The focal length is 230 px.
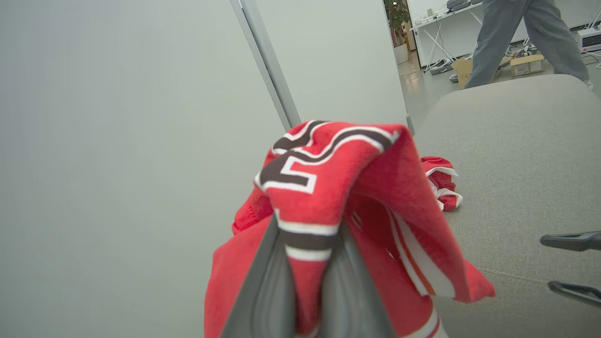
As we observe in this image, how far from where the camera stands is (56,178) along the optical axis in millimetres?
335

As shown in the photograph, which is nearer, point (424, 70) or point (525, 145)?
point (525, 145)

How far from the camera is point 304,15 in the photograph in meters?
0.771

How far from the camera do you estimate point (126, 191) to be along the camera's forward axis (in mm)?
406

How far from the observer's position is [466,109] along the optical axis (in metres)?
0.845

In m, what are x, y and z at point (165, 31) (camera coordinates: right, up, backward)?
(-0.272, 0.261, -0.450)

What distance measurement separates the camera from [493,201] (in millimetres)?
425

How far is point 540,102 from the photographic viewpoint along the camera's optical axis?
675mm

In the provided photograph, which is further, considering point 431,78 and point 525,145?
point 431,78

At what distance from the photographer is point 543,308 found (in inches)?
11.77

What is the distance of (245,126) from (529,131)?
739mm

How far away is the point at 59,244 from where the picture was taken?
1.104 feet

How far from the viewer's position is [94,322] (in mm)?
365

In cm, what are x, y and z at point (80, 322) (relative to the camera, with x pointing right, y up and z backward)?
(-36.6, -27.0, -35.2)

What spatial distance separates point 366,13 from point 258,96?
2.775 ft

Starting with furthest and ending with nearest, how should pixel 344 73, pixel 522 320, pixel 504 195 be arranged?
1. pixel 344 73
2. pixel 504 195
3. pixel 522 320

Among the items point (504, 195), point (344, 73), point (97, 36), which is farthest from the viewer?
point (344, 73)

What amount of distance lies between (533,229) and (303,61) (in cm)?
71.1

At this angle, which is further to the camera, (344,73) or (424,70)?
(424,70)

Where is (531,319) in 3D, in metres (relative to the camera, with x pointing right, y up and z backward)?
(0.338, -0.233, -0.308)

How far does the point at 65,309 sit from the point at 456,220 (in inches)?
27.36

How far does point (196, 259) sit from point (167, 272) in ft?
0.200

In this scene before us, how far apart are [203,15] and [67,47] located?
0.271m
